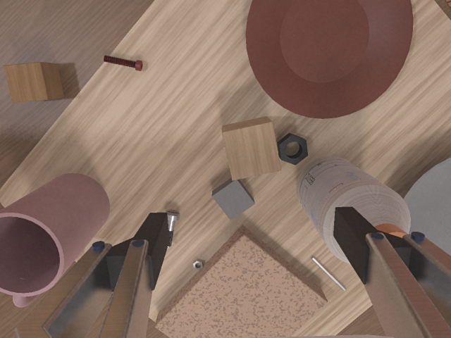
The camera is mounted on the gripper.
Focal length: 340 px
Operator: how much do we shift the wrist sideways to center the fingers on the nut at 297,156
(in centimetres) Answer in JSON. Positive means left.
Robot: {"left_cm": -5.6}
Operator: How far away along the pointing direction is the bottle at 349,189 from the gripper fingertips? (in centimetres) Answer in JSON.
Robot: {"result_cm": 8.2}
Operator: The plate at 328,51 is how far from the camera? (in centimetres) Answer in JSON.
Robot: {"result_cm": 30.7}
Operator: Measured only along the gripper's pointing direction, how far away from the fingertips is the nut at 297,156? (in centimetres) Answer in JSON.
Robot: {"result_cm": 16.7}
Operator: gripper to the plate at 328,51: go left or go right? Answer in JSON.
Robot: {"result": "right"}
